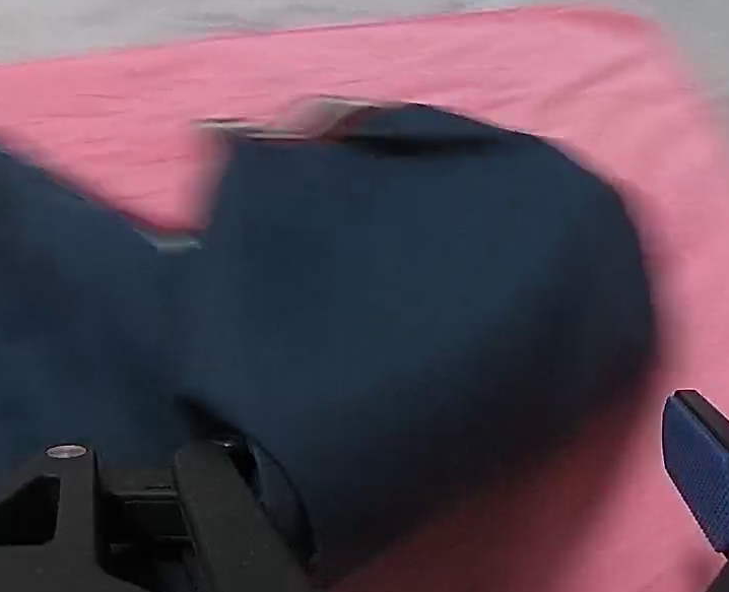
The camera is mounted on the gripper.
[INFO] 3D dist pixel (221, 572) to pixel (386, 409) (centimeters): 7
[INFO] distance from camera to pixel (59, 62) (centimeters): 44
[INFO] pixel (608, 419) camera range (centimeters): 19
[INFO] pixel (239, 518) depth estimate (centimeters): 8
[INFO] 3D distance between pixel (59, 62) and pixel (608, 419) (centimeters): 40
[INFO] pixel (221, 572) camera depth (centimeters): 7
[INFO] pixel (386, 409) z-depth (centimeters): 14
